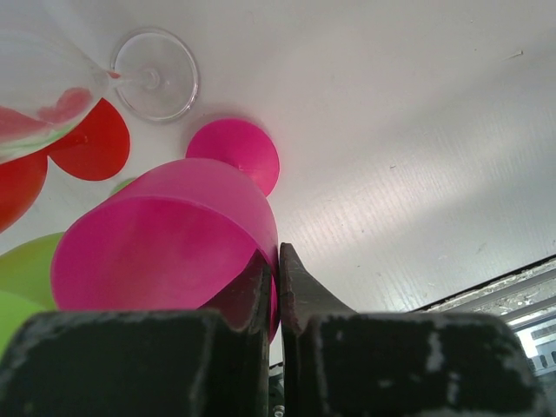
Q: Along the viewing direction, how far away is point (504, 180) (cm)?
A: It's roughly 27.6cm from the lens.
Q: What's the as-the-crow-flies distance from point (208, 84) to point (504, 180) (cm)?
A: I'd say 25.1cm.
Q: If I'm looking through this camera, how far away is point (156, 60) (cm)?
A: That's 25.5cm.
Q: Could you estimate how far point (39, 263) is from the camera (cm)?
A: About 15.8cm.
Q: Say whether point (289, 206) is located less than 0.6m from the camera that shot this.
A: Yes
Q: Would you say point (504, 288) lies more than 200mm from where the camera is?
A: Yes
